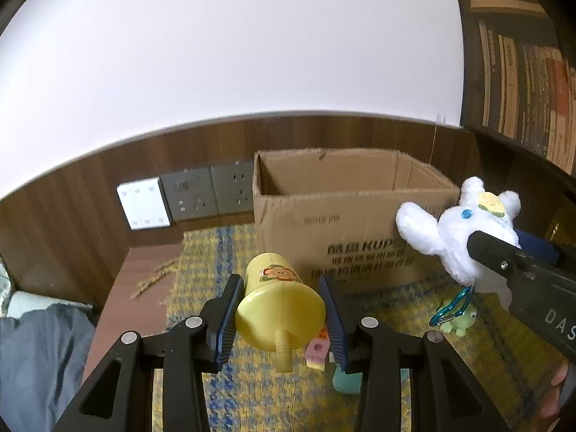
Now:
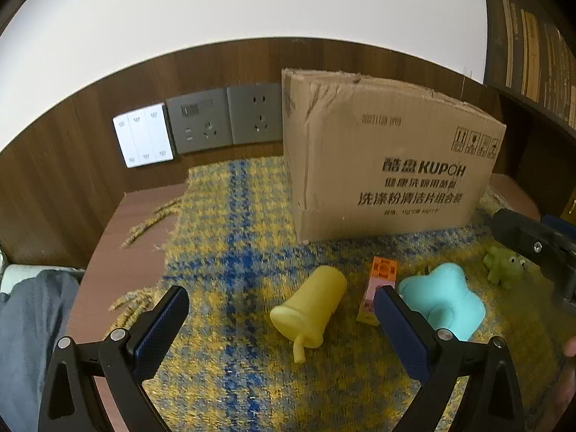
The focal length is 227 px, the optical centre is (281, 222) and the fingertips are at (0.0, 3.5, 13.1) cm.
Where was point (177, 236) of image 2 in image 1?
[175, 295]
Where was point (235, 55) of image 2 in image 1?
[216, 135]
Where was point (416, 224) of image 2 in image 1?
[370, 285]
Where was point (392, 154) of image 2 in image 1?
[334, 241]
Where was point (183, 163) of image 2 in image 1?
[179, 227]
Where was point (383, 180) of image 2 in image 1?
[330, 260]
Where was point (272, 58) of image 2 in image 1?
[247, 137]
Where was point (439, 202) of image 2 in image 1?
[389, 268]
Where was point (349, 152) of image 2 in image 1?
[296, 245]
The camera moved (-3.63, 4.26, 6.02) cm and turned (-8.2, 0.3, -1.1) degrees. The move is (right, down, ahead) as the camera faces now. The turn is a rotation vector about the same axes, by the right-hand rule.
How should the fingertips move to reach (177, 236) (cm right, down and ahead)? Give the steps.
Match in image 1: (175, 295)
Lens distortion: too large to triangulate
Depth ≈ 23.4 cm
Right of the camera ≈ -11.6 cm
Down from the camera ≈ 1.5 cm
Offset = (right, down, depth) − fingertips = (-11.6, 1.5, 23.4) − (0.0, 3.5, 13.1) = (-11.6, -2.0, 10.3) cm
Between the fingers? no
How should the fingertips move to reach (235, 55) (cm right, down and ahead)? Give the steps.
Match in image 1: (216, 135)
Lens distortion: too large to triangulate
Depth ≈ 22.4 cm
Right of the camera ≈ -5.7 cm
Down from the camera ≈ -21.1 cm
Offset = (right, down, depth) − fingertips = (-5.7, -21.1, 22.4) − (0.0, 3.5, 13.1) = (-5.7, -24.6, 9.3) cm
Between the fingers? no
